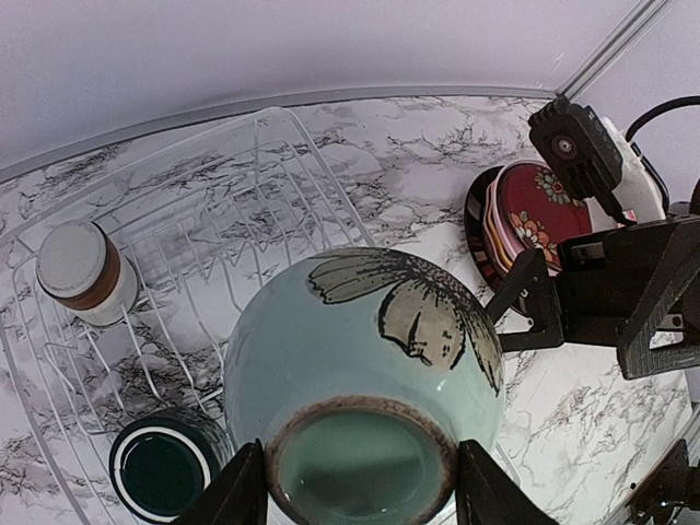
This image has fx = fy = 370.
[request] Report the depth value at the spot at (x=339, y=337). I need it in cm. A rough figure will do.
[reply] 10 centimetres
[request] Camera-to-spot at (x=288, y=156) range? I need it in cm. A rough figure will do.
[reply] 42 centimetres
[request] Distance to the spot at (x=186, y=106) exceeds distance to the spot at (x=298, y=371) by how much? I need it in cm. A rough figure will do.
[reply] 32 centimetres
